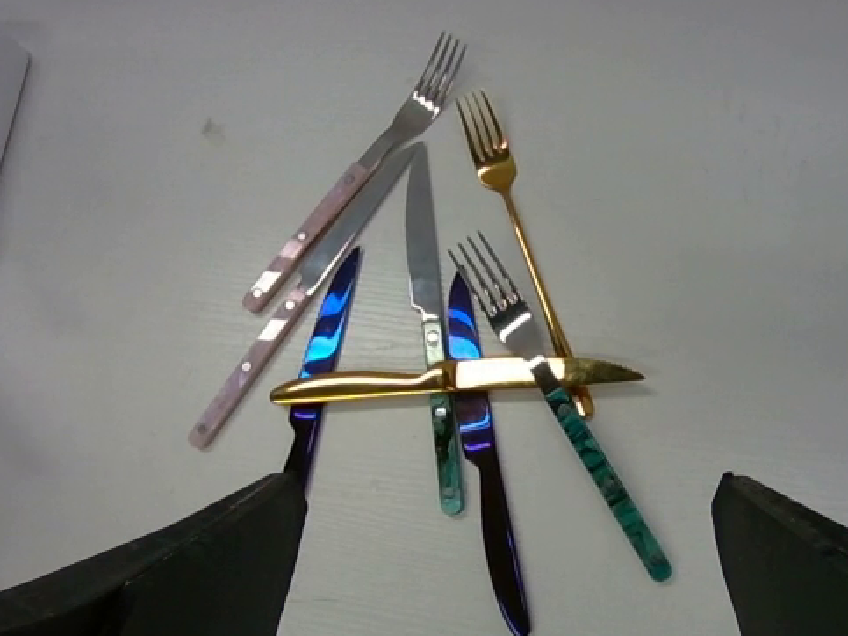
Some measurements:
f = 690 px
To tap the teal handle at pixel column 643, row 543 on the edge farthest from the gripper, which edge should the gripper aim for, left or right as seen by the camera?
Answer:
Right.
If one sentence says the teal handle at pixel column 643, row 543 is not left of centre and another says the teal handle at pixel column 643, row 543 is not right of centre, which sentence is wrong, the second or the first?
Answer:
The second.
